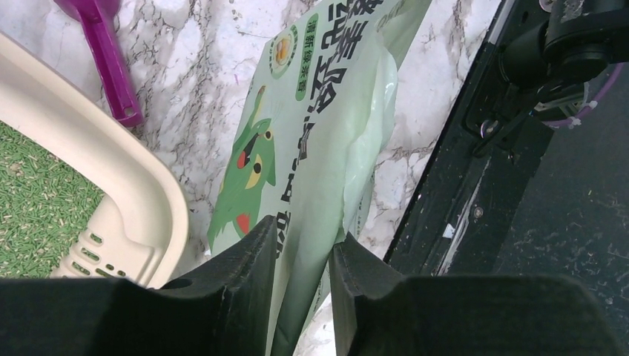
camera to pixel <219, 78> distance pls
Roughly is fine.
Answer: 34cm
Is pixel <374, 111> nearer to the point the photo was taken from than pixel <65, 146>?
Answer: Yes
Give me the range from the camera to pixel <520, 270>. Roughly is fine.
Answer: 39cm
